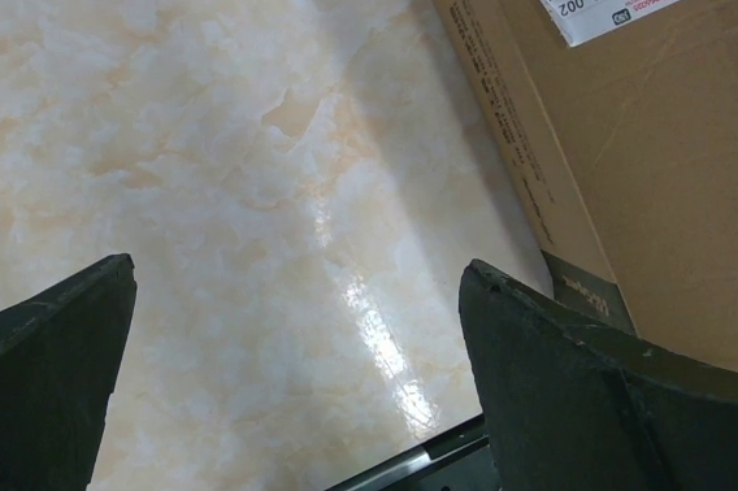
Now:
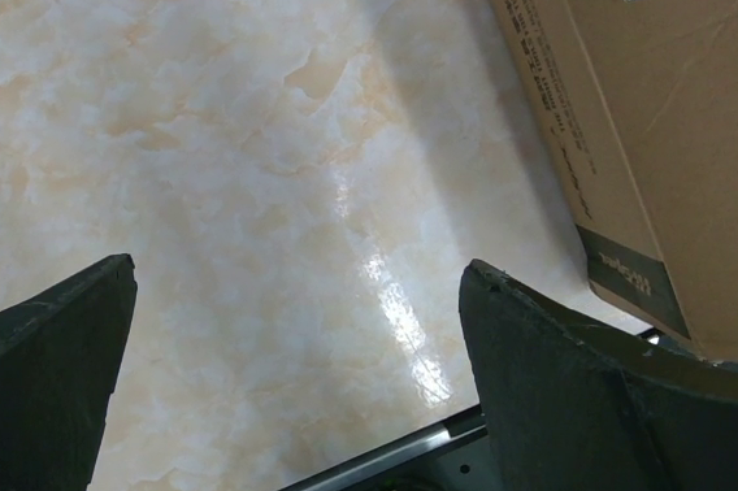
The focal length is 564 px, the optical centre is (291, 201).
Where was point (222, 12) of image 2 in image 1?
[201, 56]
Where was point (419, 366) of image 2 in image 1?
[398, 391]
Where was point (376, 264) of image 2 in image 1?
[353, 293]
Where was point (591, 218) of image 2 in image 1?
[553, 244]
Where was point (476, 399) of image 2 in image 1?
[455, 419]
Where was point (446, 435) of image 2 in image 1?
[426, 458]
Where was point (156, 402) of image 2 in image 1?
[142, 435]
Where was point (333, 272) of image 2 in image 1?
[312, 301]
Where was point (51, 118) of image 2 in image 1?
[36, 159]
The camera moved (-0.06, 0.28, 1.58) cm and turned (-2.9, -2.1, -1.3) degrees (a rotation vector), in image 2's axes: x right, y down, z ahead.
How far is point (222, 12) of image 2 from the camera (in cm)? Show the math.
Same point in image 1: (201, 56)
Lens distortion: small
With the camera's turn undone = (201, 56) rotated by (2.9, 2.1, 1.3) degrees = (225, 24)
Parallax in y = 24 − 12 = 12 px
Pixels from centre = 24 − 201 = -177 px
Depth = (focal length × move down − pixels from centre × move ahead) ÷ parallax = (564 × 0.28 − (-177) × 1.58) ÷ 12 = (157.92 − (-279.66)) ÷ 12 = 437.58 ÷ 12 = 36.5 cm
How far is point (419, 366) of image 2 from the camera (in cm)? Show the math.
Same point in image 1: (398, 391)
Lens distortion: small
With the camera's turn undone = (398, 391) rotated by (2.9, 2.1, 1.3) degrees = (414, 364)
Parallax in x = 414 − 419 = -5 px, too small to triangulate
Depth by eye ≈ 37.4 cm
